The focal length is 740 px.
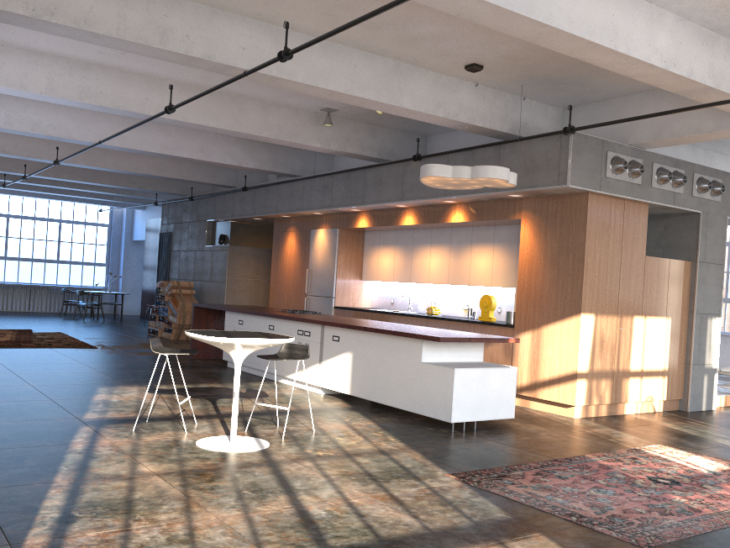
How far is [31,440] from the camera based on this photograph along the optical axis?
6122 mm

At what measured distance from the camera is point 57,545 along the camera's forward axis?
3.82m

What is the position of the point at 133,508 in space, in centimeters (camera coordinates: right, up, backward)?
(-139, -141, -449)

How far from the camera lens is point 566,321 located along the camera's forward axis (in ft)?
29.3

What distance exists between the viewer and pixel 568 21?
570 centimetres

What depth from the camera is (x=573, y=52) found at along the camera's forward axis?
6.17 m

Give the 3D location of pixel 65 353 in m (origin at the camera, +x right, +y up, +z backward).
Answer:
(-5.01, -1.33, -12.63)

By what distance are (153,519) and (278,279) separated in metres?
11.0

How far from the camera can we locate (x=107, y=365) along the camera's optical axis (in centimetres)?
1136

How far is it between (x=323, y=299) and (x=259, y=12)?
7023 millimetres

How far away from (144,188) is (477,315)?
10357mm

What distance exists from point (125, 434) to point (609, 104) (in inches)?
269

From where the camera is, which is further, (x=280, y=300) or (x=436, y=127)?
(x=280, y=300)

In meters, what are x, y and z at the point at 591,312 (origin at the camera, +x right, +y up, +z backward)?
(2.73, -0.46, -8.87)

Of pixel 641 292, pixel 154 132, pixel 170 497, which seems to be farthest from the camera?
pixel 154 132

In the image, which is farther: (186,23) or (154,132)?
(154,132)

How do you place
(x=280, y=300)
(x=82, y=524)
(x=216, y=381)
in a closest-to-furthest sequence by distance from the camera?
(x=82, y=524) < (x=216, y=381) < (x=280, y=300)

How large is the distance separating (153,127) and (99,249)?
1360 cm

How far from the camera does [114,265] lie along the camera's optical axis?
25327 millimetres

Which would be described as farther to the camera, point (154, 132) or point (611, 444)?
point (154, 132)

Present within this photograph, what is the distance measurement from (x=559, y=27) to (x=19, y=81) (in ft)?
21.1

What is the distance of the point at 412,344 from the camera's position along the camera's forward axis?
26.3 ft

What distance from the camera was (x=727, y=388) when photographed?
11.6 metres
